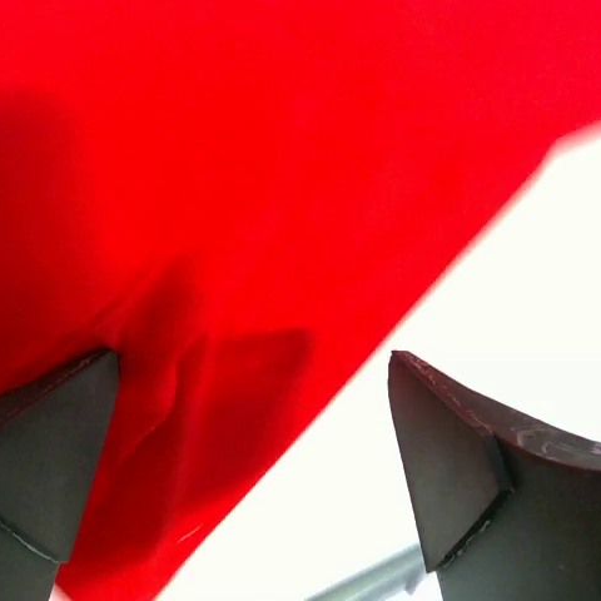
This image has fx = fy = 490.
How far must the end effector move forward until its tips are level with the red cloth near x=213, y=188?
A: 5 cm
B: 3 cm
B: 3 cm
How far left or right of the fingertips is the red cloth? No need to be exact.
1 cm left.
